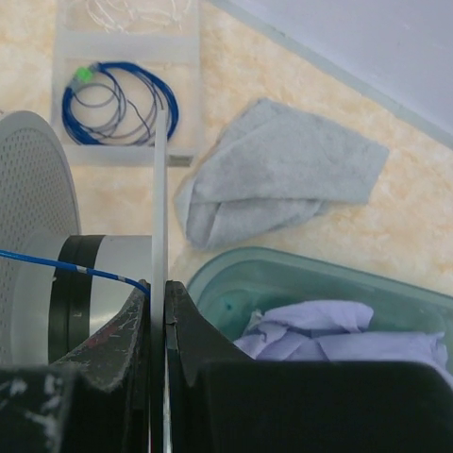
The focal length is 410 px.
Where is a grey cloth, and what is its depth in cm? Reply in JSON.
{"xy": [292, 162], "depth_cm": 48.5}
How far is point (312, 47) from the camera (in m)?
0.57
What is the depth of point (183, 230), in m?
0.49
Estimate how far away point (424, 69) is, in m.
0.52
